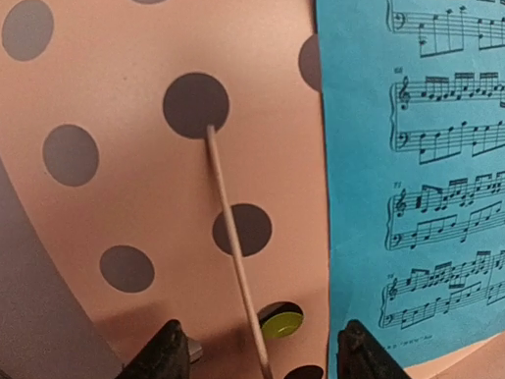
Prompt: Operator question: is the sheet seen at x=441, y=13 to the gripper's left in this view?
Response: No

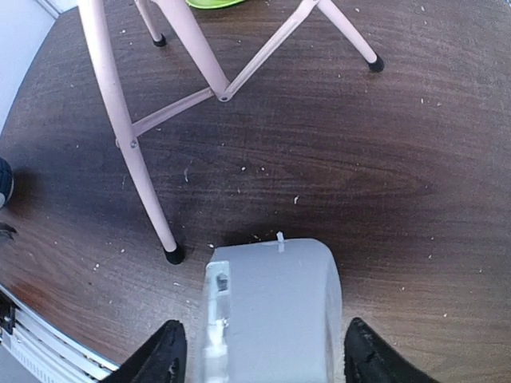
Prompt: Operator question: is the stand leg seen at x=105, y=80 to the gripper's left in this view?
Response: Yes

